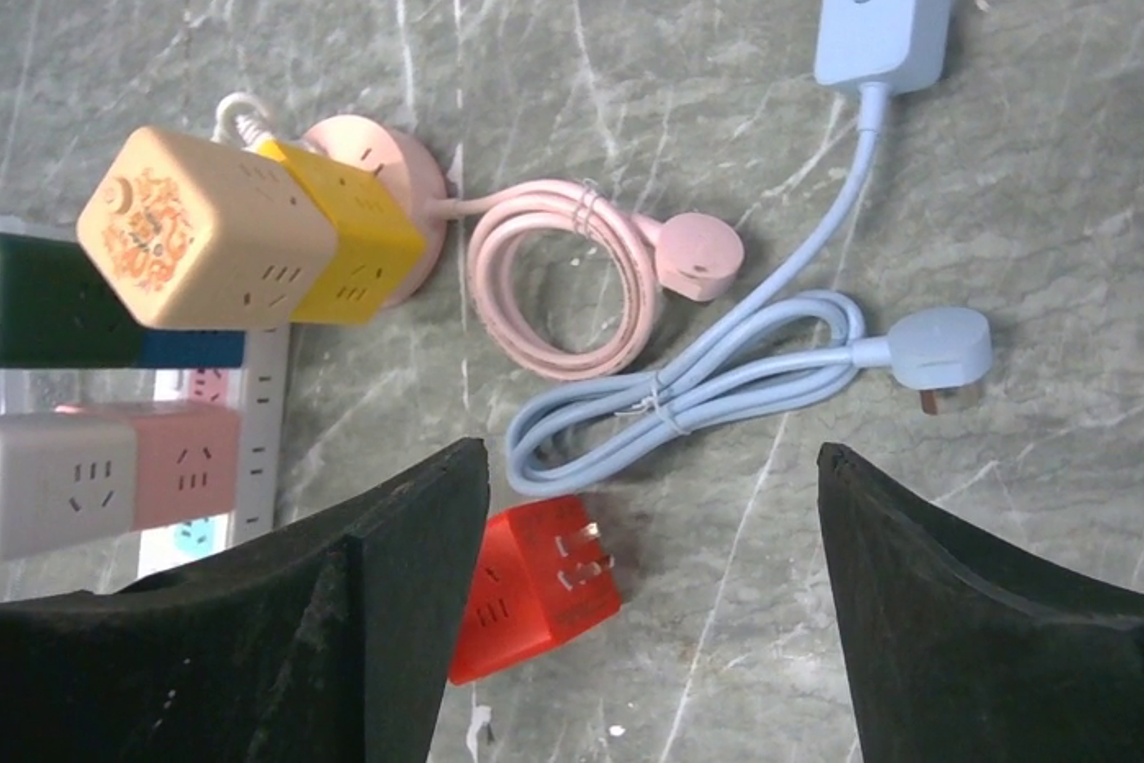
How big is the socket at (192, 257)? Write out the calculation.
Actual size ~ 7.6 cm
Edges: (149, 326), (257, 156)
Size in the image = sqrt((257 - 149)**2 + (326 - 156)**2) = 201 px
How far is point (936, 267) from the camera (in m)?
0.287
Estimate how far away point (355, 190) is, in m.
0.326
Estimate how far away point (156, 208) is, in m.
0.248
